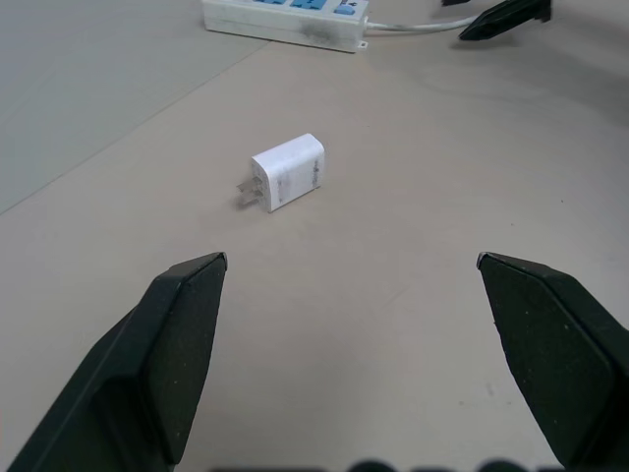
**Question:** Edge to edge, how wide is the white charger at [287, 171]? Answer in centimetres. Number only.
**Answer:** 3.5

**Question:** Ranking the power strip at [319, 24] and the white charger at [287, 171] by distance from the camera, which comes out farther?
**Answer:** power strip

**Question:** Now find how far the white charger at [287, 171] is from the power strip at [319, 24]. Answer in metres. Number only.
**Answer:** 0.211

